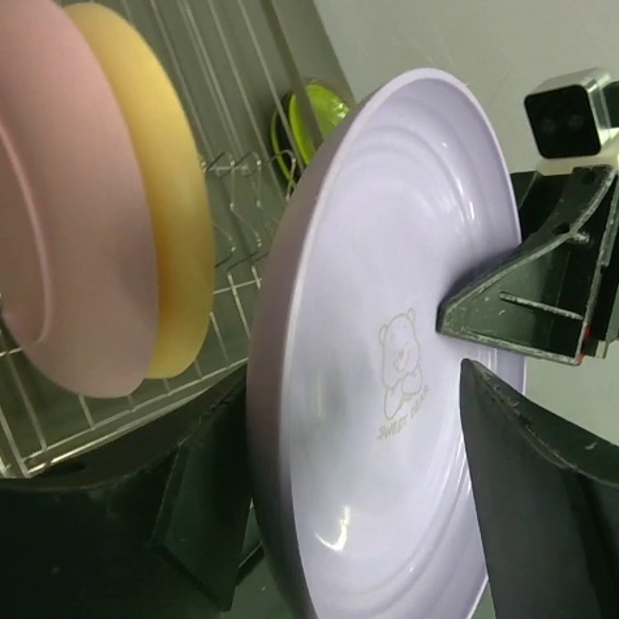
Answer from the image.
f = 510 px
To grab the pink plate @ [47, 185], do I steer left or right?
left
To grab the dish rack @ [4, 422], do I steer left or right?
left
